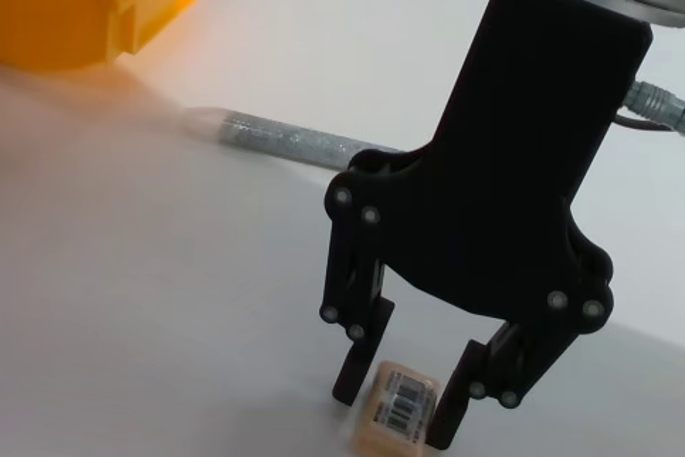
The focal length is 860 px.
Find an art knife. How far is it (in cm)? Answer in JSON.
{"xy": [288, 136], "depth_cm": 37.7}
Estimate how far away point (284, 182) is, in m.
0.369
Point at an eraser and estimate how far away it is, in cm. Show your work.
Position in the image: (397, 416)
Endpoints: (363, 404), (426, 429)
Span in pixels = sqrt((426 - 363)^2 + (429 - 404)^2) = 68 px
True span ≈ 2.2 cm
Distance = focal length * true span / span in pixels = 860 * 2.2 / 68 = 27.8 cm
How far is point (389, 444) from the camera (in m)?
0.274
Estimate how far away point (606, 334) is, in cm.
35.5
